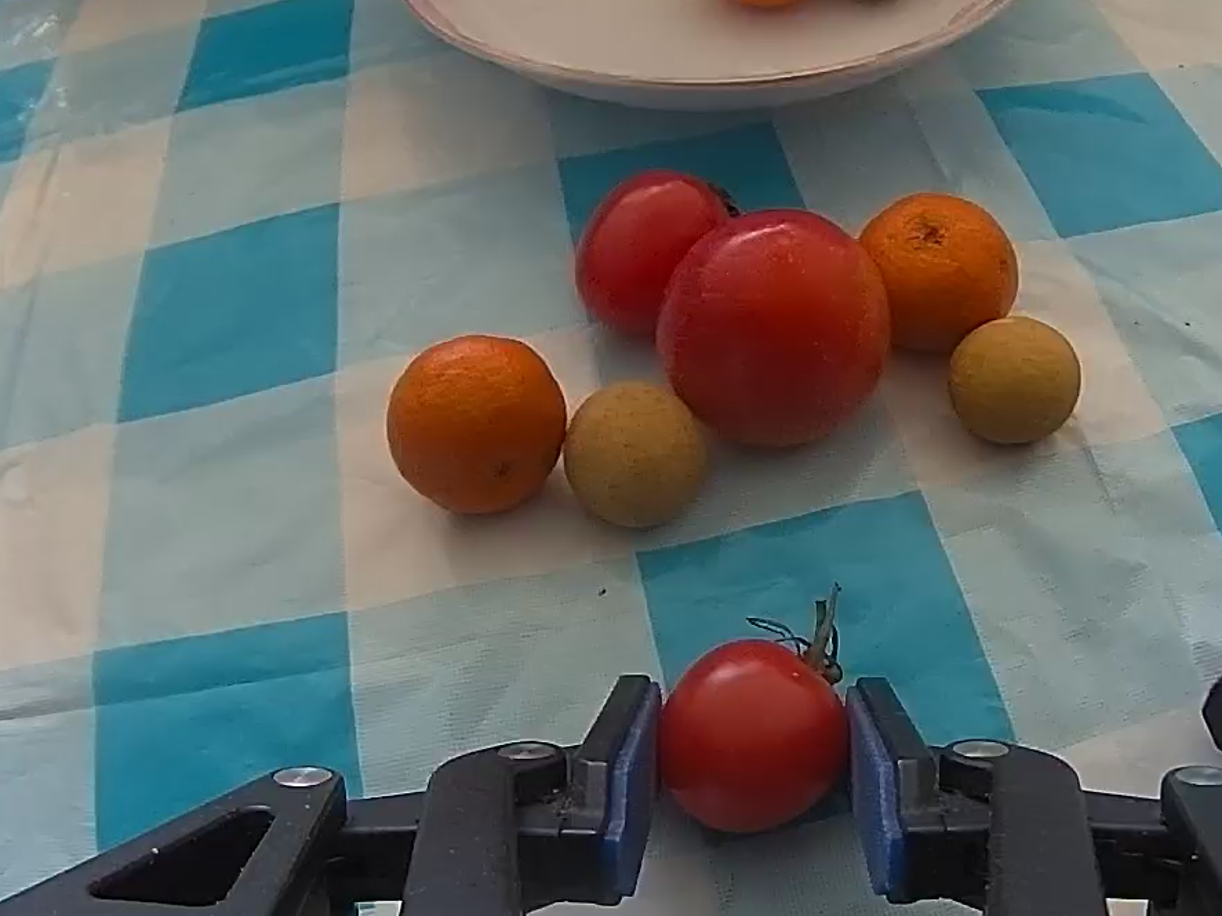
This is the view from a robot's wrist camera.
Am I right that the big tomato at (774, 329) is wider than 9 cm? (Y/N)
N
In this picture, how far from the camera is the big tomato at (774, 329)?
~17.6 cm
